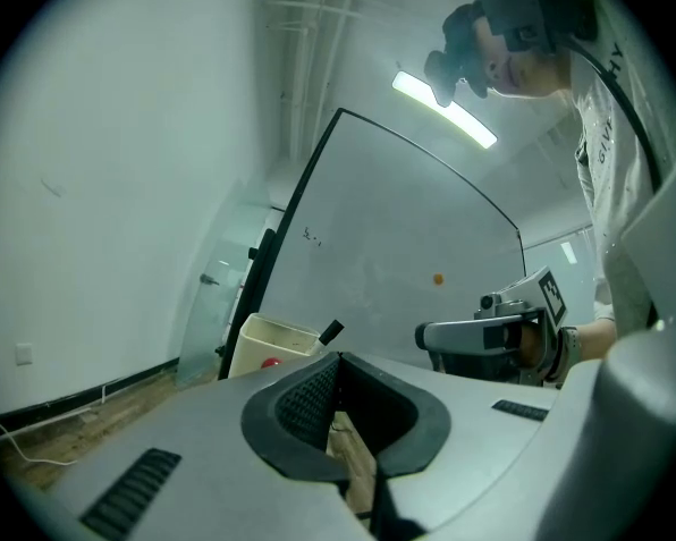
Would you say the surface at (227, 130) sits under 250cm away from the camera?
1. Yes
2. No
1.
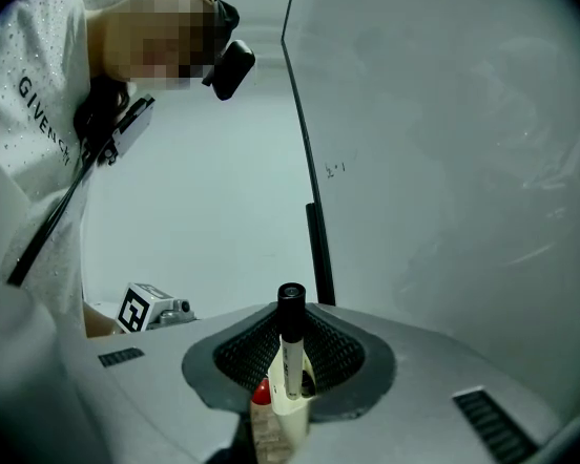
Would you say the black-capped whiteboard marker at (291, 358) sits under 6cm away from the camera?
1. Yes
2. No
2.
